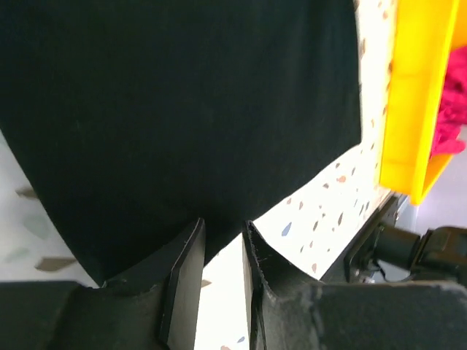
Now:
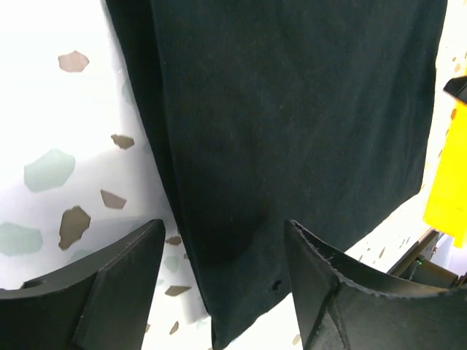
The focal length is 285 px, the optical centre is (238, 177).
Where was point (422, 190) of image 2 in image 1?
[373, 150]
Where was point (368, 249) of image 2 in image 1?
[323, 215]
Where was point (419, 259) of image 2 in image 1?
[381, 224]
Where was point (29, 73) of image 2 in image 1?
out of view
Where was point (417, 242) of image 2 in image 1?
[376, 209]
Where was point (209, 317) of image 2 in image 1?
hidden
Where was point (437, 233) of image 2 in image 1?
[396, 198]
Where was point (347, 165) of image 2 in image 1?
[265, 95]
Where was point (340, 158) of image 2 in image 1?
[253, 85]
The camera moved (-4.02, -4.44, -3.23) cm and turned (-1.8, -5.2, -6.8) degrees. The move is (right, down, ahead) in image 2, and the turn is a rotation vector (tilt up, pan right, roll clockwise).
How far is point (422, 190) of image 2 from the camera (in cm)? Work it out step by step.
Same point in image 1: (373, 150)
Lens distortion: small
Corrected for the turn = (373, 150) rotated by (1.8, 5.2, 6.8) degrees = (410, 158)
Parallax in y = 158 - 190 = -32 px
Pixels from centre = 158 - 177 = -19 px
Depth = (focal length · move down - pixels from centre · move ahead) / parallax = (285 · (-4.44) - (-19) · (-3.23)) / (-32) = (-1265.4 - 61.37) / (-32) = -1326.77 / (-32) = 41.5 cm
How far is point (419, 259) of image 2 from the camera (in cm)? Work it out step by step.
Same point in image 1: (381, 224)
Lens distortion: small
Corrected for the turn = (381, 224) rotated by (1.8, 5.2, 6.8) degrees = (407, 236)
Parallax in y = 236 - 259 = -23 px
Pixels from centre = 236 - 177 = 59 px
Depth = (focal length · move down - pixels from centre · move ahead) / parallax = (285 · (-4.44) - 59 · (-3.23)) / (-23) = (-1265.4 - (-190.57)) / (-23) = -1074.83 / (-23) = 46.7 cm
